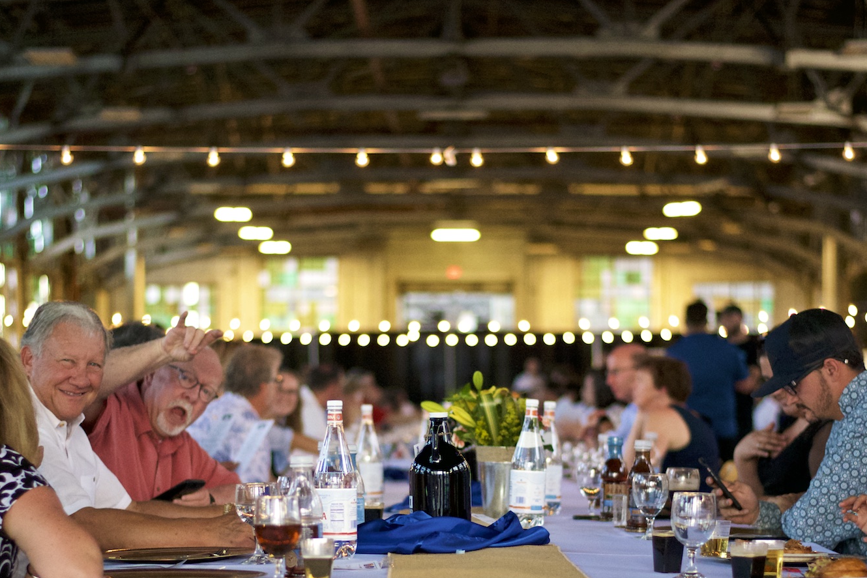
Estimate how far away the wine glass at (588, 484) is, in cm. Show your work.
Edges: (591, 453), (590, 515)
Real span ~ 16.8 cm
Apparent span = sqrt((591 - 590)**2 + (515 - 453)**2) = 62 px
Focal length ~ 1390 px
Distance from the camera = focal length * real span / apparent span = 1390 * 16.8 / 62 = 376.6 cm
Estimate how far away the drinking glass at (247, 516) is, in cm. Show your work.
Edges: (253, 482), (252, 564)
Real span ~ 15.3 cm
Apparent span = sqrt((253 - 252)**2 + (564 - 482)**2) = 82 px
Distance from the camera = focal length * real span / apparent span = 1390 * 15.3 / 82 = 259.4 cm
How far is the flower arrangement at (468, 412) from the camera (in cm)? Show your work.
Edges: (432, 401), (507, 446)
Real span ~ 24.6 cm
Apparent span = sqrt((507 - 432)**2 + (446 - 401)**2) = 87 px
Distance from the camera = focal length * real span / apparent span = 1390 * 24.6 / 87 = 393.0 cm
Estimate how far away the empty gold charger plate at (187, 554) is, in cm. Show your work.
Edges: (103, 554), (248, 554)
Real span ~ 26.7 cm
Apparent span = 248 - 103 = 145 px
Distance from the camera = focal length * real span / apparent span = 1390 * 26.7 / 145 = 256.0 cm
